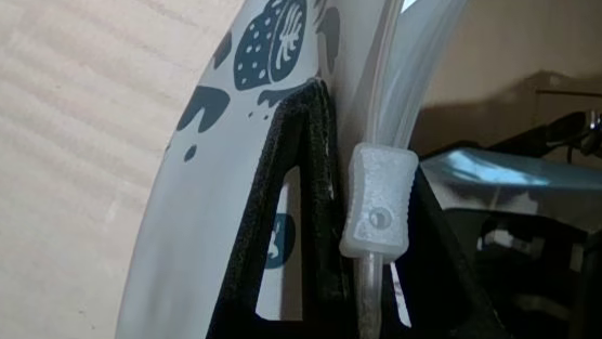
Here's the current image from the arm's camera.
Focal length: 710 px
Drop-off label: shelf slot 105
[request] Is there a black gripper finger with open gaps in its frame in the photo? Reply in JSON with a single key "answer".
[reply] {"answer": "yes"}
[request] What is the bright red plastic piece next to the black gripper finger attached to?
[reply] The plastic piece next to the black finger is whitish, not red, and it sits on a clear plastic strip.
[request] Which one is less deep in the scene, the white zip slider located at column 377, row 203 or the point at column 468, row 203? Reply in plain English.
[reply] The white zip slider located at column 377, row 203, by the look of it.
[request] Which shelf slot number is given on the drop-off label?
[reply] The drop-off label gives shelf slot 105.
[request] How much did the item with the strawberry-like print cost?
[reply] The photo doesn't show a price, so I can't tell how much it cost.
